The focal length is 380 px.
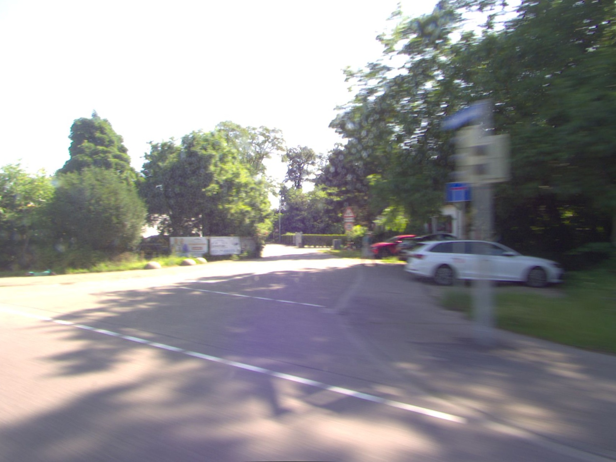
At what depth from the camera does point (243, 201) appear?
26827mm

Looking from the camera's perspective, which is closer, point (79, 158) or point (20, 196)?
point (20, 196)

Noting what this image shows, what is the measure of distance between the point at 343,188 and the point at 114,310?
83.8ft

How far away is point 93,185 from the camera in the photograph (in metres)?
18.5

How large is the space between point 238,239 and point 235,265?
6451 mm

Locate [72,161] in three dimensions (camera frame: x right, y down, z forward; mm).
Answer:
(-15010, -4297, 23455)

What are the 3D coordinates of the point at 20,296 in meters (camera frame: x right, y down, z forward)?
(-7.71, 1.69, 9.70)

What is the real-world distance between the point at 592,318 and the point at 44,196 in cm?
2247

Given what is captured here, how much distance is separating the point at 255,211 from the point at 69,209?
467 inches

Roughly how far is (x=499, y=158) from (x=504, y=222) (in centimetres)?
1269

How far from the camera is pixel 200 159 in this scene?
25.6m

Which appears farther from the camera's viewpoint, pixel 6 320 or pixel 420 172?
pixel 420 172

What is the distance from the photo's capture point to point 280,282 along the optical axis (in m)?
12.3

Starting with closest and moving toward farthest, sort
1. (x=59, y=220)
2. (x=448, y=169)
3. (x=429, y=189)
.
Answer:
1. (x=429, y=189)
2. (x=448, y=169)
3. (x=59, y=220)

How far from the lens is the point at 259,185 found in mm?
27721

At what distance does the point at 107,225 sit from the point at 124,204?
4.25 ft

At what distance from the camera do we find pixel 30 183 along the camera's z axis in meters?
20.5

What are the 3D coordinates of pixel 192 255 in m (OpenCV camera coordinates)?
(-7.70, 1.58, 24.83)

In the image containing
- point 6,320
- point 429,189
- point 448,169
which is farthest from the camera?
point 448,169

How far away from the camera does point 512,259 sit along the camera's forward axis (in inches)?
475

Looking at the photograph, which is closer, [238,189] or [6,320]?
[6,320]

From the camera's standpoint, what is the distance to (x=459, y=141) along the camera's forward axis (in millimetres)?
6098

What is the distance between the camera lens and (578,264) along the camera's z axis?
55.6ft
